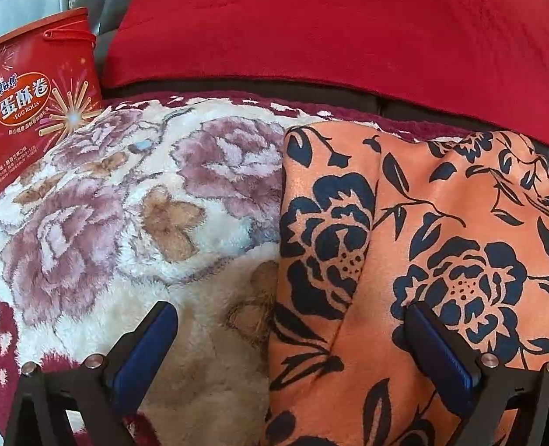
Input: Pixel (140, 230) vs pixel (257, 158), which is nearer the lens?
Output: Pixel (140, 230).
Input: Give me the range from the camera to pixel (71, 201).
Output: Approx. 0.20 meters.
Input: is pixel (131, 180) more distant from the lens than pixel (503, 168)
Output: Yep.
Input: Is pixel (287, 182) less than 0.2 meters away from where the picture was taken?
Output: Yep.
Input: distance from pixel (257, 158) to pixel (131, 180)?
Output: Approx. 0.12 meters.
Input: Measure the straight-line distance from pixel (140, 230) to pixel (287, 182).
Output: Approx. 0.11 meters.
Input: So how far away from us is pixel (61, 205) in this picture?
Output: Approx. 0.20 meters.
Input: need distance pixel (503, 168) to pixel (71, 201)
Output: Approx. 0.38 meters.
